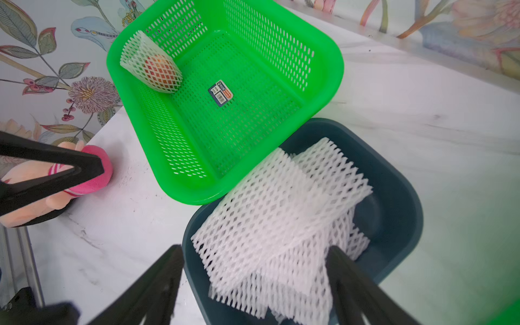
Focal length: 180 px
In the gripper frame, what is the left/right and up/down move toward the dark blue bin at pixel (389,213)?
6.1 inches right; 2.5 inches down
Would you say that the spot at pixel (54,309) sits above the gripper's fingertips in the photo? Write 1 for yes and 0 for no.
0
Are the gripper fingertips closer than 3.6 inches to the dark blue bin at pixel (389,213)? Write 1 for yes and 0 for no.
0
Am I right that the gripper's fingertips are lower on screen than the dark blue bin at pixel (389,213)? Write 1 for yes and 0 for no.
1
